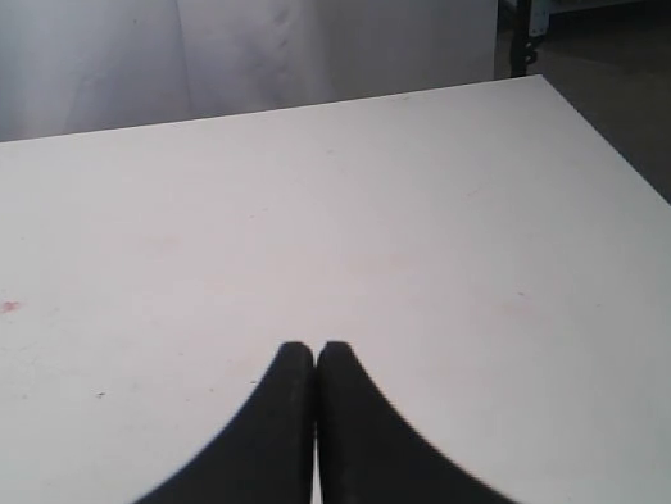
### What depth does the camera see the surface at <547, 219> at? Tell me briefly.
Roughly 18.1 in.

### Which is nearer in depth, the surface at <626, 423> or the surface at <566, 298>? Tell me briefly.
Going with the surface at <626, 423>.

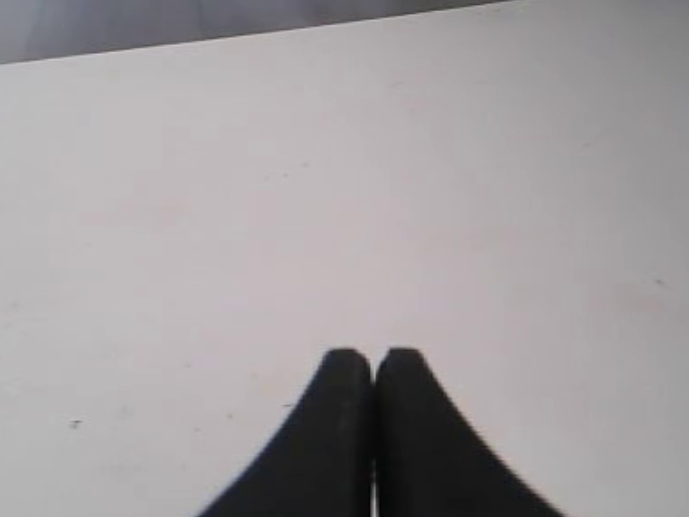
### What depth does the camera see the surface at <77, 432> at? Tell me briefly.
Roughly 14.3 in.

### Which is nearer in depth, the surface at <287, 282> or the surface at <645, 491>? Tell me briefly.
Going with the surface at <645, 491>.

